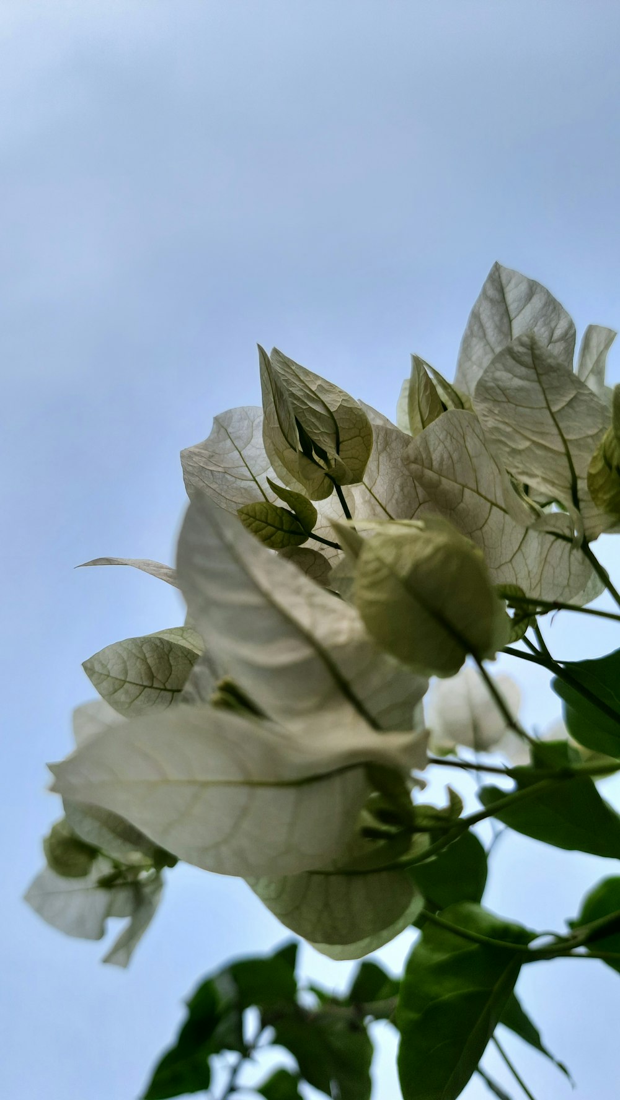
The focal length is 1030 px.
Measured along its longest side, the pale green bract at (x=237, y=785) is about 0.044 meters.
